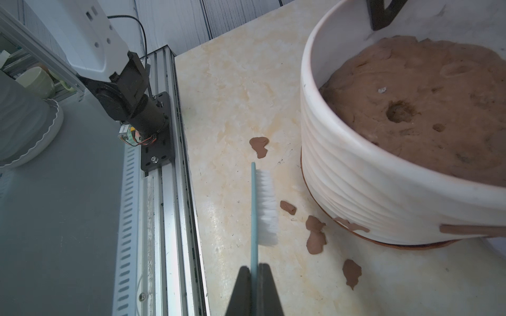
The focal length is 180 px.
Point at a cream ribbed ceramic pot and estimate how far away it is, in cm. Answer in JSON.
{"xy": [369, 188], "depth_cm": 11.8}
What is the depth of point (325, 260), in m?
0.222
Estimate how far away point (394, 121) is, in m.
0.159
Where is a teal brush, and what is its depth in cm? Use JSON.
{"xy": [264, 212], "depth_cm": 11.0}
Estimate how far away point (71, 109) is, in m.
0.526
